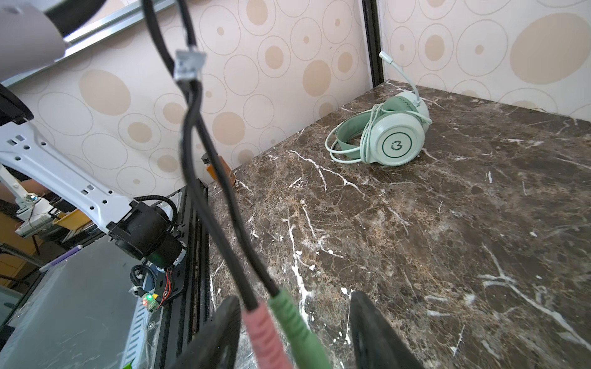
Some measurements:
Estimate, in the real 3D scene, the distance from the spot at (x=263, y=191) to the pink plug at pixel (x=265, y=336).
0.473 metres
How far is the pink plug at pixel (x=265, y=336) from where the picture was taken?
0.084 metres
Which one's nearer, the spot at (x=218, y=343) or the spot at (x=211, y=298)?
the spot at (x=218, y=343)
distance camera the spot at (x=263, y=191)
0.550 metres
